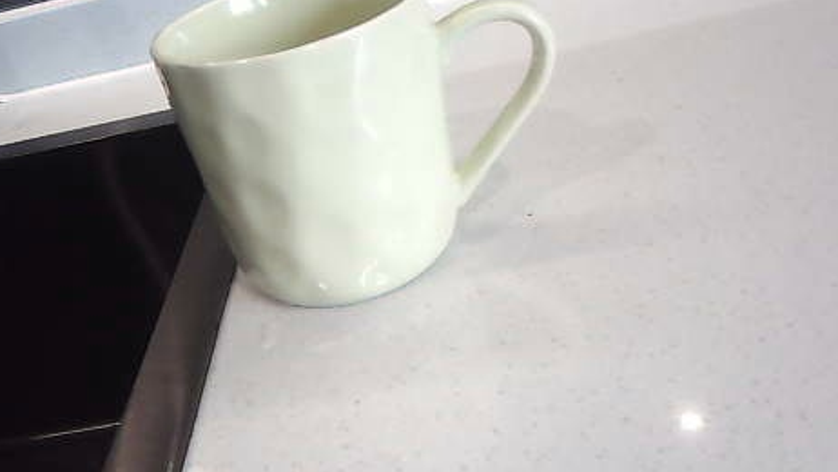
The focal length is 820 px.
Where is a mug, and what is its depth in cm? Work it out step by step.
Position in the image: (321, 142)
Edges: (206, 185), (553, 42)
Size in the image = sqrt((553 - 206)**2 + (185 - 42)**2) = 375 px
Actual size ~ 12.3 cm
Distance = focal length * actual size / size in the image = 820 * 12.3 / 375 = 26.9 cm
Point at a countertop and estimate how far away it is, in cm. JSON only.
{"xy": [584, 394], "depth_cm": 22.4}
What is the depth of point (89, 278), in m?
0.510
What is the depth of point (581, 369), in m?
0.233
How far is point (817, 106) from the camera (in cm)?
32.3
